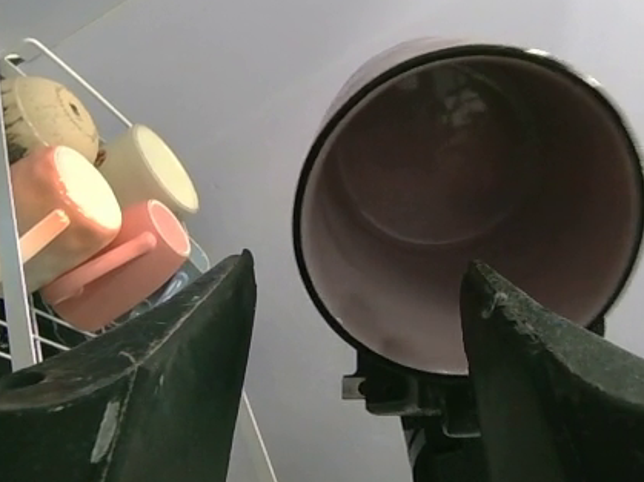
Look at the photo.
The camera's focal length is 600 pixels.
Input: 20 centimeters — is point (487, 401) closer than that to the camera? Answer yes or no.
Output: yes
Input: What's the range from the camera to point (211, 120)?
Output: 77.7 centimeters
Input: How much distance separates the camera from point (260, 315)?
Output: 73.6 centimeters
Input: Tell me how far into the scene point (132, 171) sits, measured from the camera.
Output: 54.1 centimeters
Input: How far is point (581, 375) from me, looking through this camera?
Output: 7.8 centimeters
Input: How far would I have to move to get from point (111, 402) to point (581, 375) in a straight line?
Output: 5.9 centimeters
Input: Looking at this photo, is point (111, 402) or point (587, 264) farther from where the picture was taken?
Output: point (587, 264)
